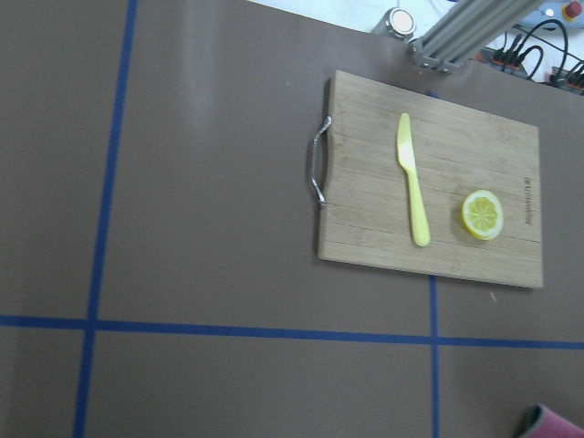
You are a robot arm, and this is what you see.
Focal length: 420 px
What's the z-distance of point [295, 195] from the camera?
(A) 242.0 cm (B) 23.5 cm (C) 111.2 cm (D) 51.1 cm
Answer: D
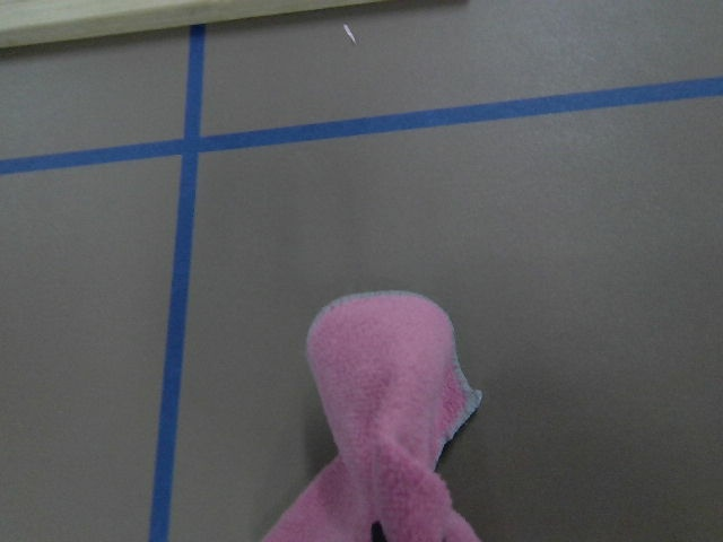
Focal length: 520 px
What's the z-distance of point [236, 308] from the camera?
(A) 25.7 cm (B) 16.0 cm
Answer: A
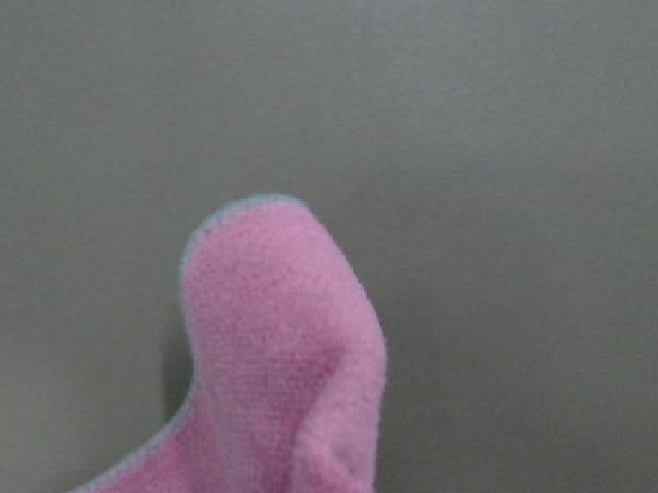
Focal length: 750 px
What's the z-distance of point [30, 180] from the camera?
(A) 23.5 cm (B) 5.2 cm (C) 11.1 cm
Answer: A
